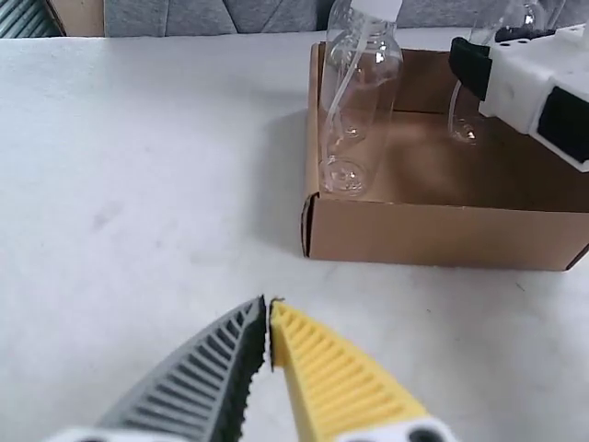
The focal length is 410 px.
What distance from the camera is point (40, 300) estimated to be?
26.3 cm

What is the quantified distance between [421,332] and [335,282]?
6.0cm

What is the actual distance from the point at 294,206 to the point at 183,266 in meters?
0.094

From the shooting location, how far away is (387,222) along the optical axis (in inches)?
10.03

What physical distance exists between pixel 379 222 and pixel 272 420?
12.7 centimetres

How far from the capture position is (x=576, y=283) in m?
0.266

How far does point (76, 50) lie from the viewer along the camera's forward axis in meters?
0.471

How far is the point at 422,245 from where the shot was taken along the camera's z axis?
271 mm

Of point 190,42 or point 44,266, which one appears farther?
point 190,42

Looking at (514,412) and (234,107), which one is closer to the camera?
(514,412)

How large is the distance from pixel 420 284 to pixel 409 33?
1.337 ft

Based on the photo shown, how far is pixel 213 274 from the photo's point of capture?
0.279 m

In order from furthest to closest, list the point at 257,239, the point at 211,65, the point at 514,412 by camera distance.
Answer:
the point at 211,65 → the point at 257,239 → the point at 514,412

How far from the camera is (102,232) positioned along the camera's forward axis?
0.301 m

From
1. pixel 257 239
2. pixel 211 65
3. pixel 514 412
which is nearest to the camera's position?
pixel 514 412

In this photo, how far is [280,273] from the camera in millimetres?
276

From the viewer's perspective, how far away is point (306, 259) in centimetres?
29.0

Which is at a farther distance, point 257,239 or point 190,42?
point 190,42

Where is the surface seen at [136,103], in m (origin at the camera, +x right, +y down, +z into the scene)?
(-0.156, -0.115, 0.407)

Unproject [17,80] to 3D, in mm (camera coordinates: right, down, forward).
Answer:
(-288, -146, 429)

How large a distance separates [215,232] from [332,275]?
92mm

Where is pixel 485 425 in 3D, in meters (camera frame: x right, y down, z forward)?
(0.096, 0.104, 0.212)

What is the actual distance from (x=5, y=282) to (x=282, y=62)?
333 millimetres
